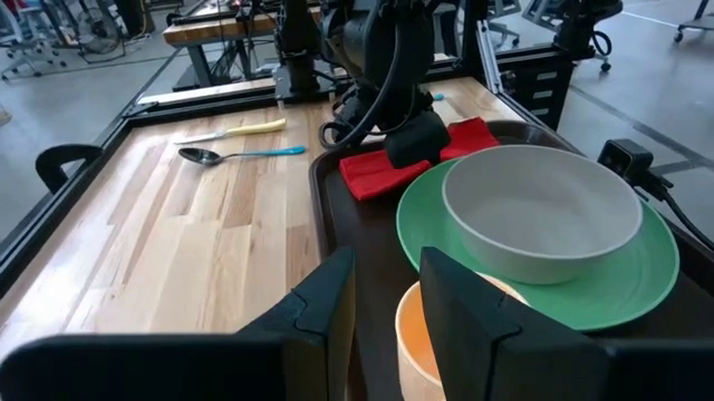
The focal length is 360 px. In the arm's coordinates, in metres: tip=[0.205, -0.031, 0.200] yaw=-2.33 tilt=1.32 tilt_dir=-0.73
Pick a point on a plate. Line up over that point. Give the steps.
Plate: pixel (618, 291)
Spot straight below the gripper: below the image
Error right in the image ≈ 0.197 m
Error up in the image ≈ 0.136 m
Image right, in the arm's axes = (cos(yaw), sin(yaw)) = (cos(-2.33), sin(-2.33)) = (-0.688, -0.725)
Image up, in the arm's axes = (-sin(yaw), cos(yaw)) = (0.725, -0.688)
Move = error right · image right + error up · image up = 0.197 · (-0.688, -0.725) + 0.136 · (0.725, -0.688) = (-0.037, -0.236) m
Target = tip + move = (0.205, -0.031) + (-0.037, -0.236) = (0.168, -0.267) m
Distance to move = √((-0.037)² + (-0.236)²) = 0.239 m
Lined up before moving (within 0.02 m)? 0.239 ≥ 0.02, so no
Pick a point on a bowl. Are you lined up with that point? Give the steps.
Bowl: pixel (543, 209)
Spot straight below the gripper: below the image
Error right in the image ≈ 0.178 m
Error up in the image ≈ 0.249 m
Image right, in the arm's axes = (cos(yaw), sin(yaw)) = (cos(-2.33), sin(-2.33)) = (-0.688, -0.725)
Image up, in the arm's axes = (-sin(yaw), cos(yaw)) = (0.725, -0.688)
Move = error right · image right + error up · image up = 0.178 · (-0.688, -0.725) + 0.249 · (0.725, -0.688) = (0.058, -0.300) m
Target = tip + move = (0.205, -0.031) + (0.058, -0.300) = (0.263, -0.331) m
Distance to move = √(0.058² + (-0.300)²) = 0.306 m
Lined up (within 0.02 m)? 0.306 ≥ 0.02, so no
